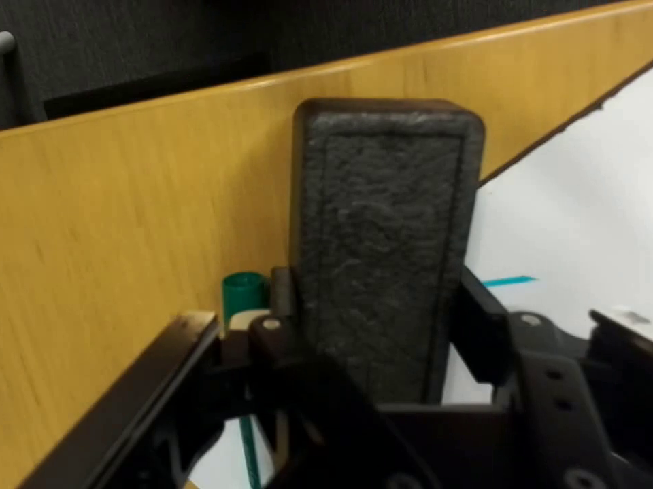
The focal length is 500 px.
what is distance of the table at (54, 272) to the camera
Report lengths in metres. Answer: 0.20 m
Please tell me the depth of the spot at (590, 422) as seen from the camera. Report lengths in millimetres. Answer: 86 mm
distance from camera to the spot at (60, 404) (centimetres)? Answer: 22 cm
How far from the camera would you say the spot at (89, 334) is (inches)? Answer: 8 in
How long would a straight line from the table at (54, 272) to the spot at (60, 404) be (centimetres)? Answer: 7 cm
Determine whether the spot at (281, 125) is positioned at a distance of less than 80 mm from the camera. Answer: no
